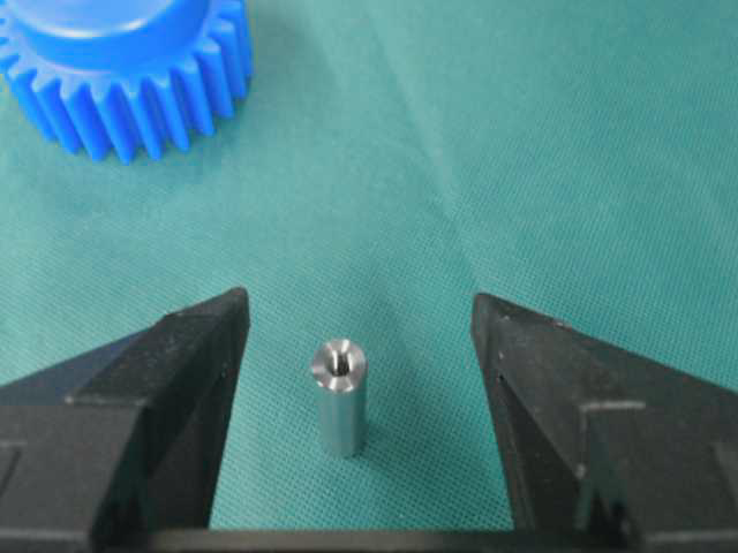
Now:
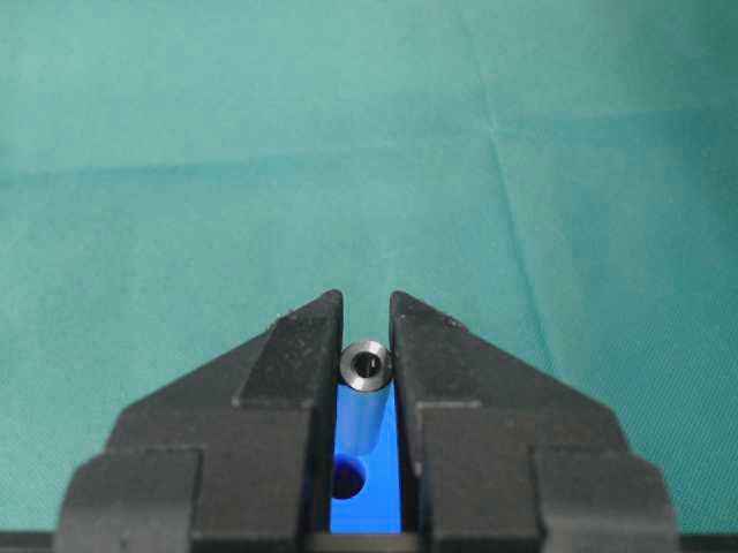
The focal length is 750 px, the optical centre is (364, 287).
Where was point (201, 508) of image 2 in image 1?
on the gripper
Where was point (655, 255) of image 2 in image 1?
out of view
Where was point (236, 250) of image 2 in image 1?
out of view
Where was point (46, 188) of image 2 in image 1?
out of view
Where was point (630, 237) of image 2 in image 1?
out of view
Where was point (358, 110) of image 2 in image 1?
out of view
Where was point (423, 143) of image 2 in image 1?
out of view
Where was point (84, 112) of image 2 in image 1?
out of view
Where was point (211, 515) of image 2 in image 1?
on the gripper
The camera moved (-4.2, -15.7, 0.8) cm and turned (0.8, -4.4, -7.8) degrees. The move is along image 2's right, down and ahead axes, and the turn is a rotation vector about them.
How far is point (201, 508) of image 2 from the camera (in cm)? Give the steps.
Same point in image 1: it moves with the camera, so can't triangulate
Depth by eye ≈ 7.8 cm
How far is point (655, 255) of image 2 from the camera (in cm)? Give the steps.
Same point in image 1: out of view, so can't triangulate
Depth by eye ≈ 31.1 cm
